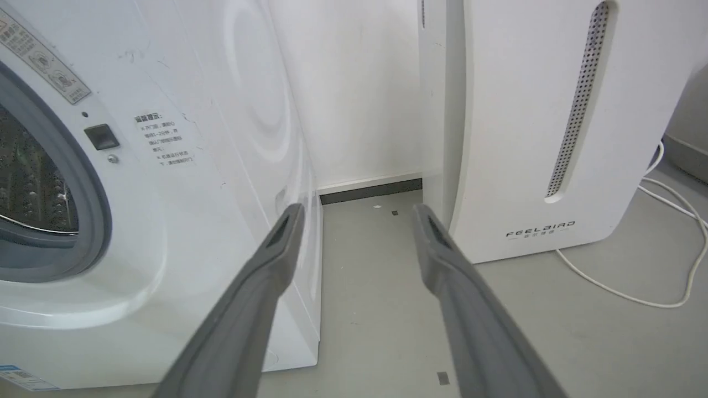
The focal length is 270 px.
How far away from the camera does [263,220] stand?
0.337 m

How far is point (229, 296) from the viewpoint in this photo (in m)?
0.071

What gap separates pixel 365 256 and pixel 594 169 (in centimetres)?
50.3

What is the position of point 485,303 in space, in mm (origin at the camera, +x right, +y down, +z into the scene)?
(35, 28, 71)

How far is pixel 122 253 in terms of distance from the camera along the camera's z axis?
32.5 cm

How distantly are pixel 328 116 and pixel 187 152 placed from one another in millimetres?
556

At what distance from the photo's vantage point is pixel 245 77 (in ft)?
1.185

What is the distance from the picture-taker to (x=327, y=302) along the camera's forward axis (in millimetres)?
615

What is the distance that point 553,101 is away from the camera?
0.385 m

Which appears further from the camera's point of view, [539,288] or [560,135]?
[539,288]

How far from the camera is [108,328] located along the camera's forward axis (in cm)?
37.5

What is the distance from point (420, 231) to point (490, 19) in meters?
0.357

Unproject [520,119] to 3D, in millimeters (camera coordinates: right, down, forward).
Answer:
(247, -116, 399)

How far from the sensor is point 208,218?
27.6cm

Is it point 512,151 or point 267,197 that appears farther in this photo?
point 512,151

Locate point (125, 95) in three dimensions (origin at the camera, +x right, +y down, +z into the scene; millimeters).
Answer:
(-177, -79, 205)

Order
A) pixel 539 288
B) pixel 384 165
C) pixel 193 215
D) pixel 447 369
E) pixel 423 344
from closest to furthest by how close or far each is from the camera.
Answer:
pixel 193 215 → pixel 447 369 → pixel 423 344 → pixel 539 288 → pixel 384 165

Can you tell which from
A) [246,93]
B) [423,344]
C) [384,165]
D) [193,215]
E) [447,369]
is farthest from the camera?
[384,165]

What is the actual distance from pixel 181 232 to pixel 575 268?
730 millimetres

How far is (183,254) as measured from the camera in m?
0.301

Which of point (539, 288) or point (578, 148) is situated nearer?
point (578, 148)

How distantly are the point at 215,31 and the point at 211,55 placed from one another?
0.044m

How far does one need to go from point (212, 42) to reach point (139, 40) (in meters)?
0.107
